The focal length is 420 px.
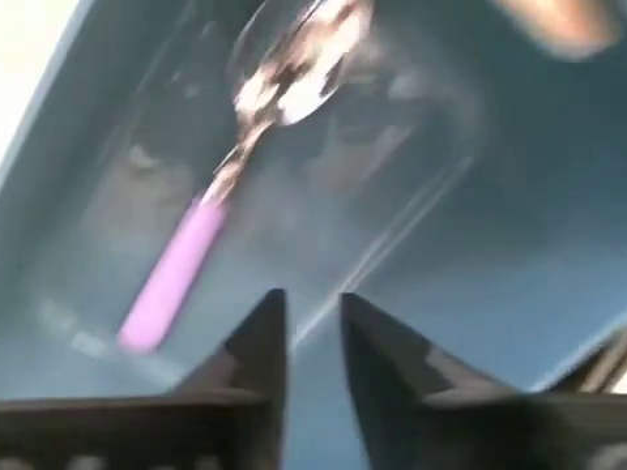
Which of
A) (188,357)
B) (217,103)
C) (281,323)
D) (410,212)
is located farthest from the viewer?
(188,357)

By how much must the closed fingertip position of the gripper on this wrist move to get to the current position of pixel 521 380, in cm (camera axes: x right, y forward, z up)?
(5.1, 0.2, -1.9)

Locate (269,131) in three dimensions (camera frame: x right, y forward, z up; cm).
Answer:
(-1.6, 15.2, 3.7)

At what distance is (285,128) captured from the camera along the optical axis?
152mm

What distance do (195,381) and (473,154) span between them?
0.14 metres

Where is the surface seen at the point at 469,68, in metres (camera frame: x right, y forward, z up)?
(0.054, 0.150, 0.057)

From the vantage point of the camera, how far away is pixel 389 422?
71 millimetres

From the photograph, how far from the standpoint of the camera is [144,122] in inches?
5.64

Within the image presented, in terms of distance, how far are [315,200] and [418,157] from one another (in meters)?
0.04

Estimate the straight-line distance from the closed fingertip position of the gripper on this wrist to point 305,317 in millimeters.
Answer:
85

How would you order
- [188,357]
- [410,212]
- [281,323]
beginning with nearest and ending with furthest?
[281,323] < [410,212] < [188,357]

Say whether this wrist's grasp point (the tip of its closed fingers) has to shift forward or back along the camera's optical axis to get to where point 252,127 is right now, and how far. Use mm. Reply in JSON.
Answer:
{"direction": "forward", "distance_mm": 40}

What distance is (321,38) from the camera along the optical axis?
13.9 cm

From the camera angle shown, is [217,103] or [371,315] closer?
[371,315]

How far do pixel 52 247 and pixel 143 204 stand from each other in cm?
4.1

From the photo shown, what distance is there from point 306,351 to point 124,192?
105mm

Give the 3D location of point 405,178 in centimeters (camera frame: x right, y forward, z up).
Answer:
(3.5, 16.7, 2.2)

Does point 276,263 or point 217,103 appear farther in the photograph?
point 276,263

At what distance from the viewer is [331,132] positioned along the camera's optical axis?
155 millimetres

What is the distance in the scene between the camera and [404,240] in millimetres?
178

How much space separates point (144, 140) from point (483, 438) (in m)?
0.14

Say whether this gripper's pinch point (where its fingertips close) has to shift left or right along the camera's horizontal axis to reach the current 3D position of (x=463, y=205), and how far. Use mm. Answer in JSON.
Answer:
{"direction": "right", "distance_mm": 55}

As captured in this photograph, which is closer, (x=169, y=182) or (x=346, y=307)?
(x=346, y=307)

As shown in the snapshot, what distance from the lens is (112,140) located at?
0.14 meters

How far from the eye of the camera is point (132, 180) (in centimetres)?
15.2

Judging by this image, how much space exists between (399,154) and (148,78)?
9.3 centimetres

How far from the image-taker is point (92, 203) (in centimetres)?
15.4
